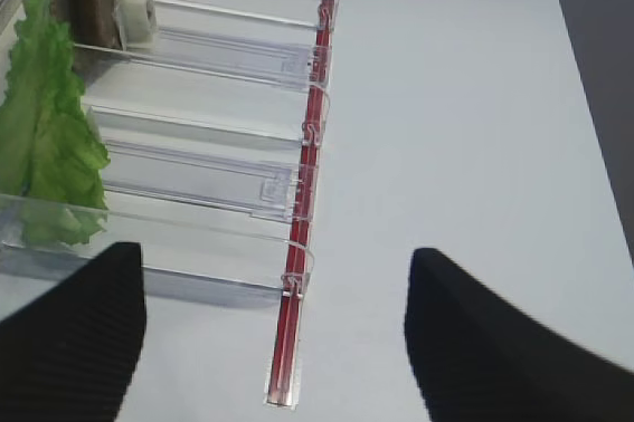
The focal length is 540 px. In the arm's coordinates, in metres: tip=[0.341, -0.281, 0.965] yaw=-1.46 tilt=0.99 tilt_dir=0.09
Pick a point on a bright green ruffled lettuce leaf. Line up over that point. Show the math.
Bright green ruffled lettuce leaf: at (38, 149)
Spot straight below the gripper: (266, 416)
Offset right in the picture ≈ -0.116 m
Offset up in the picture ≈ 0.112 m
Picture right, in the arm's axes = (cos(yaw), sin(yaw)) = (cos(-1.46), sin(-1.46)) = (0.111, -0.994)
Picture up, in the arm's axes = (-sin(yaw), cos(yaw)) = (0.994, 0.111)
Move = offset right × picture right + offset up × picture up = -0.116 × (0.111, -0.994) + 0.112 × (0.994, 0.111) = (0.098, 0.128) m
Target = tip + move = (0.341, -0.281) + (0.098, 0.128) = (0.439, -0.153) m
Distance to move = √(0.098² + 0.128²) = 0.161 m
Already lined up (within 0.02 m)? 0.161 ≥ 0.02, so no
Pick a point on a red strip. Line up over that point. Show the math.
Red strip: at (289, 316)
Spot straight below the gripper: (266, 416)
Offset right in the picture ≈ 0.011 m
Offset up in the picture ≈ 0.048 m
Picture right, in the arm's axes = (cos(yaw), sin(yaw)) = (cos(-1.46), sin(-1.46)) = (0.111, -0.994)
Picture up, in the arm's axes = (-sin(yaw), cos(yaw)) = (0.994, 0.111)
Move = offset right × picture right + offset up × picture up = 0.011 × (0.111, -0.994) + 0.048 × (0.994, 0.111) = (0.049, -0.006) m
Target = tip + move = (0.341, -0.281) + (0.049, -0.006) = (0.390, -0.287) m
Distance to move = √(0.049² + (-0.006)²) = 0.049 m
Already lined up (within 0.02 m)? 0.049 ≥ 0.02, so no
